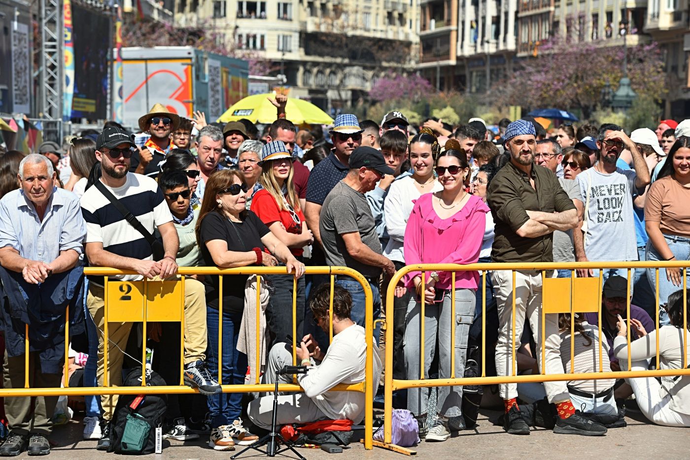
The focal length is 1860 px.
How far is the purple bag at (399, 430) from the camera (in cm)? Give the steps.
Edge pixels: (372, 438), (419, 438)
Physical span ≈ 32.8 cm
Apparent span = 419 − 372 = 47 px
Distance from the camera = focal length × physical span ÷ apparent span = 1860 × 32.8 ÷ 47 = 1298.0 cm
